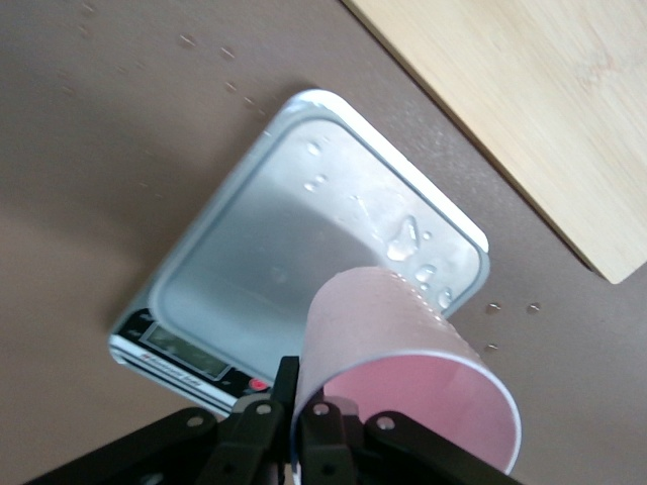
The scale plate at pixel [254, 254] or the spot at [336, 357]: which one is farther away from the camera?
[A] the spot at [336, 357]
[B] the scale plate at pixel [254, 254]
[B] the scale plate at pixel [254, 254]
what's the real distance the scale plate at pixel [254, 254] to the spot at [382, 97]
[A] 22.5 cm
[B] 10.8 cm
[B] 10.8 cm
Depth to the spot at [135, 210], please.
[A] 191.6 cm
[B] 45.7 cm
[C] 22.3 cm
[D] 93.6 cm
[C] 22.3 cm
